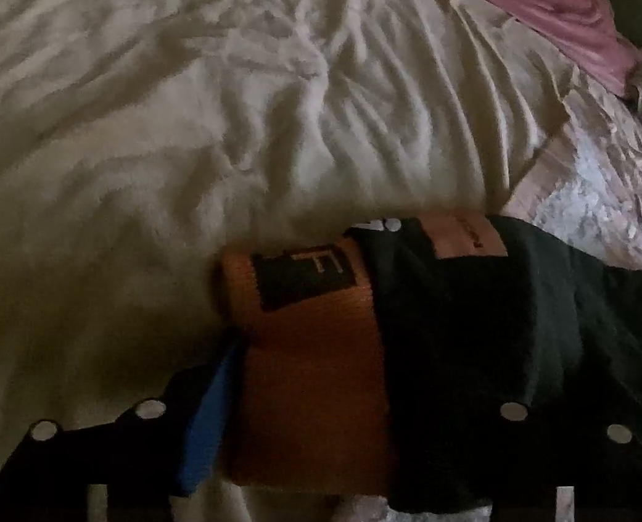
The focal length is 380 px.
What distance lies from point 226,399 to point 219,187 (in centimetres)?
7.5

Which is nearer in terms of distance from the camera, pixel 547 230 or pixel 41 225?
pixel 41 225

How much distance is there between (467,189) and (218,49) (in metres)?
0.153

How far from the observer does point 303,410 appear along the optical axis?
0.101 m

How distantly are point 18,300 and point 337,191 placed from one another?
0.127 m

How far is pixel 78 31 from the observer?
0.466 ft

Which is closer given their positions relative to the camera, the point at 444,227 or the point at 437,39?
the point at 444,227

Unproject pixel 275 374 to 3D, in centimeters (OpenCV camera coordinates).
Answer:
(-1.3, 3.2, 10.5)

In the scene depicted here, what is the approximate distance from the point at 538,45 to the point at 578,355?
55.9 cm

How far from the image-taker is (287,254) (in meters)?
0.124

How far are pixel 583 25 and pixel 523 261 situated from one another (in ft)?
2.530

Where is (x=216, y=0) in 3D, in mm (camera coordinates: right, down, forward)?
(-68, -164, 194)

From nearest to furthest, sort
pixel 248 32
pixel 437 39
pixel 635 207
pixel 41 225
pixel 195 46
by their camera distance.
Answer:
pixel 41 225 → pixel 195 46 → pixel 248 32 → pixel 437 39 → pixel 635 207

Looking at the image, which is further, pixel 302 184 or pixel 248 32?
pixel 248 32

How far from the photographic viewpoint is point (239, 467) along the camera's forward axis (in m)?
0.095

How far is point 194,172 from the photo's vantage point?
0.132 meters

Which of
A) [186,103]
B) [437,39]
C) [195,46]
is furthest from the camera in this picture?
[437,39]

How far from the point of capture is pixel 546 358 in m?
0.139

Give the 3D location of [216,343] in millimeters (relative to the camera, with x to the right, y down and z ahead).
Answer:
(-31, 25, 110)

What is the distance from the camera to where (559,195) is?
8.65 inches

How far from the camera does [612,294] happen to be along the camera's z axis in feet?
0.658

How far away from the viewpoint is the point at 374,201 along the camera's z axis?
0.161m

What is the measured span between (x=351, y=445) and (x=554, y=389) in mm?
104
